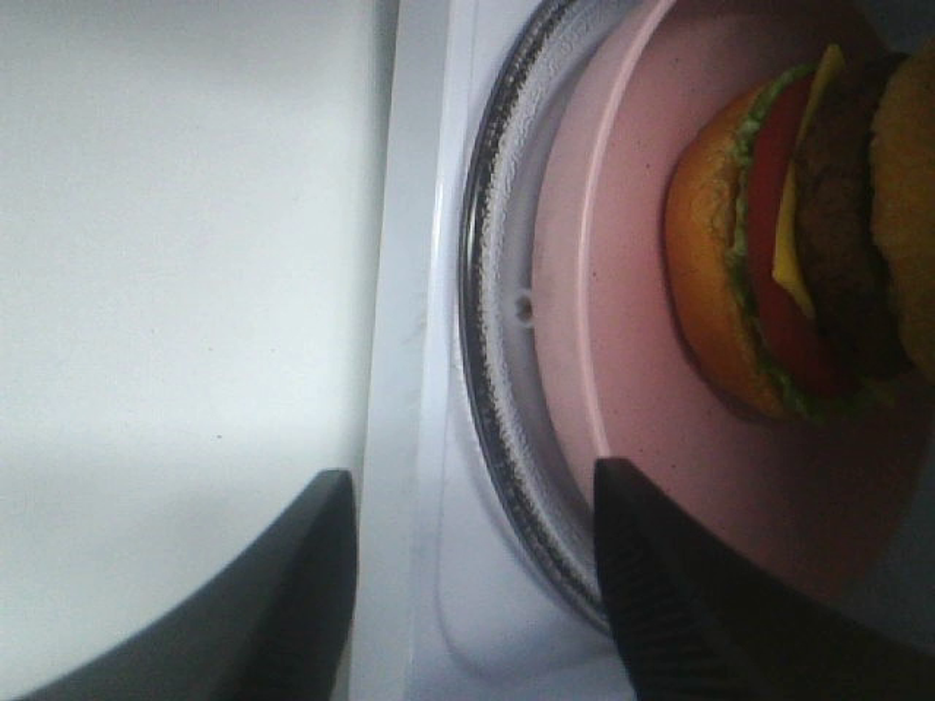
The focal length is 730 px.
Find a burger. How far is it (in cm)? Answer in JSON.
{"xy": [799, 232], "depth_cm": 19.5}
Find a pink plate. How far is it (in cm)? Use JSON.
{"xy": [810, 500], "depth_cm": 25.3}
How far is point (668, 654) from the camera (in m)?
0.076
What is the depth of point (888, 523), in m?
0.255
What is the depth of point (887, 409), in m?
0.249
